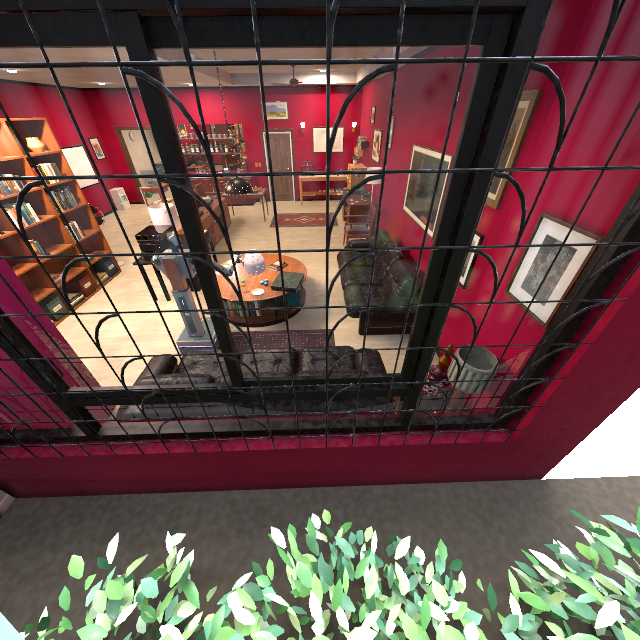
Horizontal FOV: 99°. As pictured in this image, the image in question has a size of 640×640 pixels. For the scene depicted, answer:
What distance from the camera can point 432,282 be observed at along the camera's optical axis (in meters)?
1.17

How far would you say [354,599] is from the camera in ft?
4.97

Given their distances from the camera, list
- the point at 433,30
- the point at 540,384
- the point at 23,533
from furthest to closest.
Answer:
the point at 23,533 → the point at 540,384 → the point at 433,30

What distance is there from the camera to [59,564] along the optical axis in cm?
164.9

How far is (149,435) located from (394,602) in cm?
160.3

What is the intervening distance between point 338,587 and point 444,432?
959mm

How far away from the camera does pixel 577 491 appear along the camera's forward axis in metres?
1.93

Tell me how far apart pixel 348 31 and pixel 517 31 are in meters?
0.43

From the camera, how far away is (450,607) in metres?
1.23

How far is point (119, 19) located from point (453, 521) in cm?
272.1

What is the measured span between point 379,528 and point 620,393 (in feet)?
5.22

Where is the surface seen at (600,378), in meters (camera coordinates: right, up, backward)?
(1.425, -0.297, -1.384)

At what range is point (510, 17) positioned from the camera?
0.70 meters

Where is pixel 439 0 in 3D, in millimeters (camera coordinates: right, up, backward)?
(286, 766, -653)

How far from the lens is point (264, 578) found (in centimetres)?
123.8

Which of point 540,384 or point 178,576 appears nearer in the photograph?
point 178,576

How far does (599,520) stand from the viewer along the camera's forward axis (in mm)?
1795

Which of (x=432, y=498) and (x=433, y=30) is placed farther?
(x=432, y=498)

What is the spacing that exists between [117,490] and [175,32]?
2624 millimetres

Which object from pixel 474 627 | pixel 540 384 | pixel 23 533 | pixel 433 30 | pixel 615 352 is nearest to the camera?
pixel 433 30

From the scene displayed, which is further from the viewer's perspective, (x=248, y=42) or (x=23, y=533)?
(x=23, y=533)

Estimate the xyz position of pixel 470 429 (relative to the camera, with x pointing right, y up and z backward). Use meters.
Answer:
(0.996, -0.725, -1.803)

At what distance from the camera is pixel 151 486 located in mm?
1975
